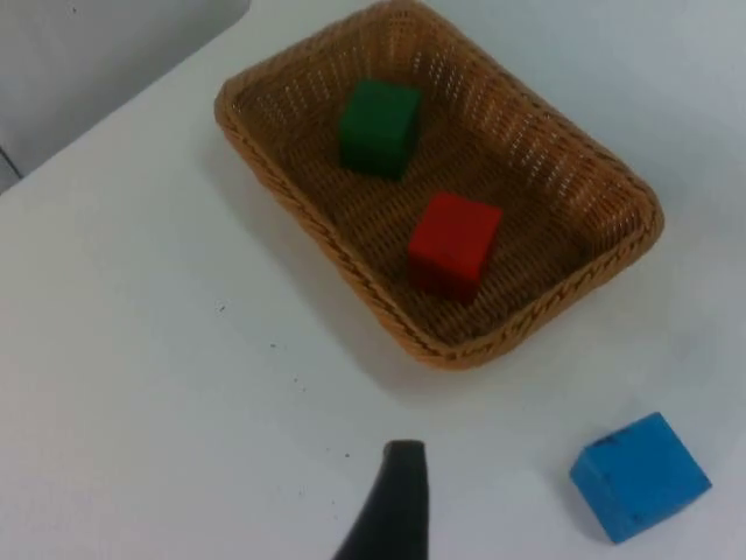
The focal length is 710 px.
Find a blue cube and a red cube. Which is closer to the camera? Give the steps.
Blue cube: at (638, 475), depth: about 39.3 cm
Red cube: at (451, 242), depth: about 46.3 cm
Depths: 39.3 < 46.3
Closer to the camera: blue cube
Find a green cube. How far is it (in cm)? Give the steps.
Pixel: (379, 127)
Edges: (369, 174), (387, 84)
Size in pixels = sqrt((387 - 369)^2 + (174 - 84)^2) = 92 px
Real size: about 6.8 cm
Distance = focal length * real size / size in pixels = 710 * 6.8 / 92 = 52.5 cm
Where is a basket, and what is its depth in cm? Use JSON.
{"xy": [584, 216], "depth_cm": 51.2}
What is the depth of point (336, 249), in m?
0.462
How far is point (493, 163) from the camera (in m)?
0.558
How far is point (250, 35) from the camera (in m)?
0.668
